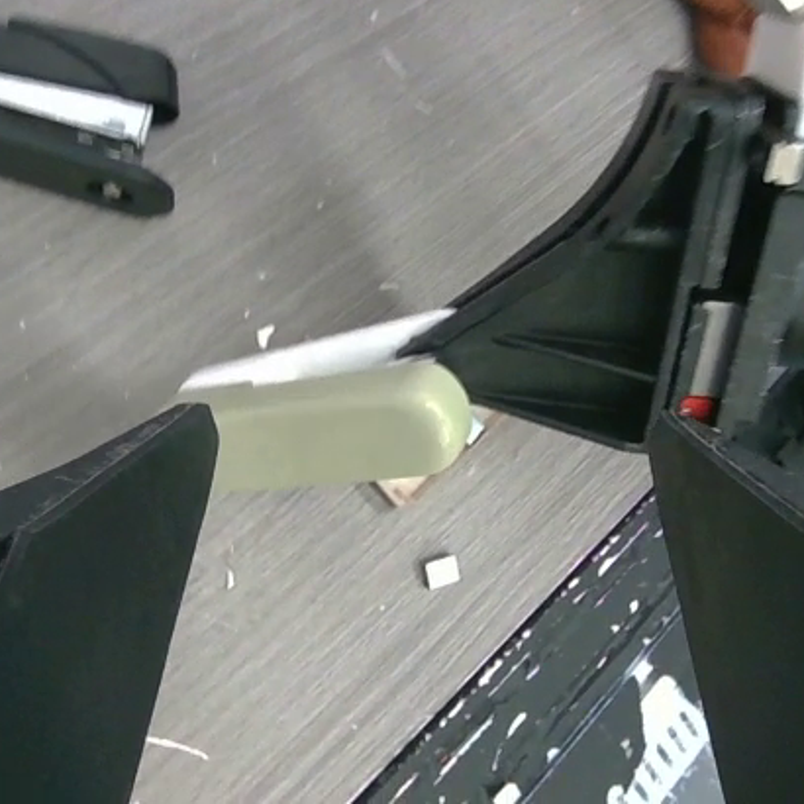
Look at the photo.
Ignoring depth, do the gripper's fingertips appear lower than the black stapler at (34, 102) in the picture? Yes
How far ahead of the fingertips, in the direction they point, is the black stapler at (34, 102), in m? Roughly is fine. 0.17 meters
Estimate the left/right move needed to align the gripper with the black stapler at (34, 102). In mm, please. Left: 155 millimeters
